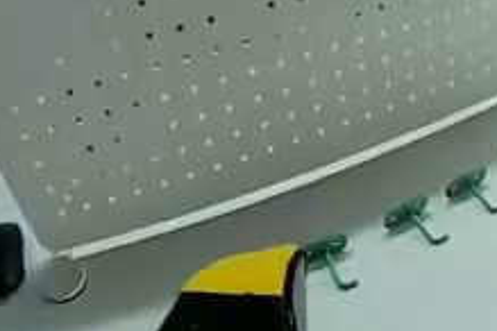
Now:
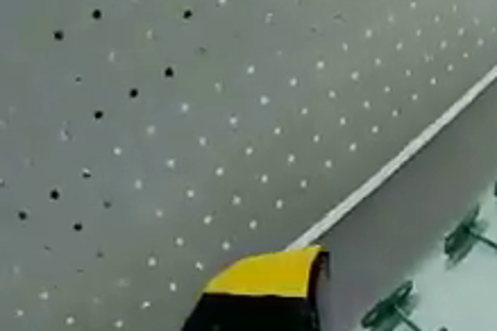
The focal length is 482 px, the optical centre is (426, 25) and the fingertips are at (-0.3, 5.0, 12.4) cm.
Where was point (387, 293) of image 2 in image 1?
[321, 239]
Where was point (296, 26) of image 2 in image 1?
[321, 12]
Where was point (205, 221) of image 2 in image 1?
[207, 142]
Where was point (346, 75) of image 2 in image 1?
[354, 64]
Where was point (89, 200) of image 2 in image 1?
[122, 98]
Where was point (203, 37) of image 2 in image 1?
[241, 2]
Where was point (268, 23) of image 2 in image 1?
[299, 5]
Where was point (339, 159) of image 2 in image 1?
[330, 130]
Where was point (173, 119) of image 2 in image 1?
[203, 56]
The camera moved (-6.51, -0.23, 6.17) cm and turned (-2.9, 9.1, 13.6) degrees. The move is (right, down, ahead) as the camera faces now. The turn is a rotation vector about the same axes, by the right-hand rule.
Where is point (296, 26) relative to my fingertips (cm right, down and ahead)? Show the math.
Match in image 1: (321, 12)
Lens distortion: small
Without the rotation = (321, 12) rotated by (2.9, -9.1, -13.6) degrees = (235, 22)
Shift in x = 235 − 296 = -61 px
Pixels from centre = 235 − 426 = -191 px
Depth = (focal length × move right − pixels from centre × move ahead) ÷ shift = (482 × (-6.51) − (-191) × 6.17) ÷ (-61) = (-3137.82 − (-1178.47)) ÷ (-61) = -1959.35 ÷ (-61) = 32.1 cm
Right of the camera ≈ -8.9 cm
Down from the camera ≈ 0.0 cm
From the fingertips = (right, down, depth) − fingertips = (-8.9, 0.0, 32.1) − (-0.3, 5.0, 12.4) = (-8.6, -5.0, 19.7) cm
Is that point where the fingertips would close? no
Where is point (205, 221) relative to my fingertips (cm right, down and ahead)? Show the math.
Match in image 1: (207, 142)
Lens distortion: too large to triangulate
Depth by eye ≈ 27.9 cm
Right of the camera ≈ -14.8 cm
Down from the camera ≈ 13.1 cm
From the fingertips = (right, down, depth) − fingertips = (-14.8, 13.1, 27.9) − (-0.3, 5.0, 12.4) = (-14.5, 8.1, 15.5) cm
Is that point where the fingertips would close? no
